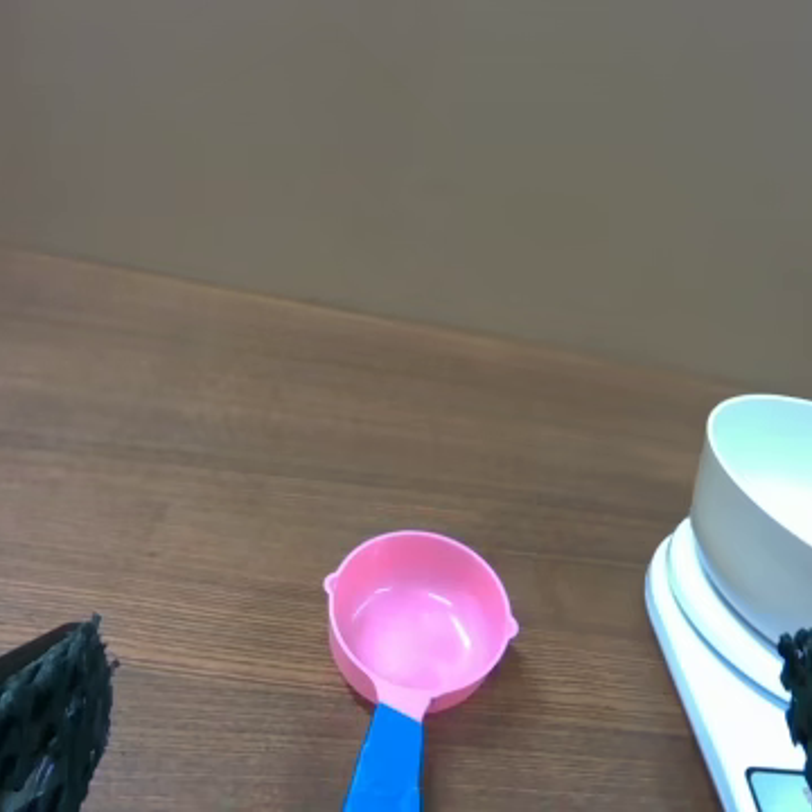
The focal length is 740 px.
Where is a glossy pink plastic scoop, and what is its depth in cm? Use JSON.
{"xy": [422, 621], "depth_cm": 32.0}
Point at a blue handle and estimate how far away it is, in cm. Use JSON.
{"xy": [386, 770], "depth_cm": 24.1}
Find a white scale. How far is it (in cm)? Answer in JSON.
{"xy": [722, 662], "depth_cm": 32.0}
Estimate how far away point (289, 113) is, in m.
0.536
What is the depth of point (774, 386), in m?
0.683
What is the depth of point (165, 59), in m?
0.513
